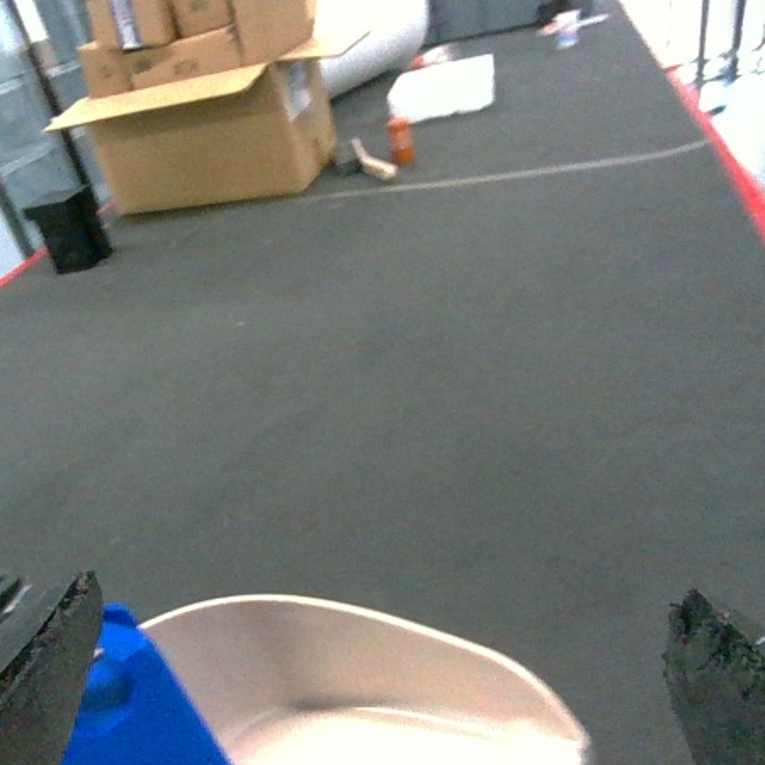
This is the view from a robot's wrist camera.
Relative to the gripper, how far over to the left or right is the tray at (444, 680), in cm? 3.5 centimeters right
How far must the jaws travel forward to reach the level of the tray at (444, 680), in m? about 0.093 meters
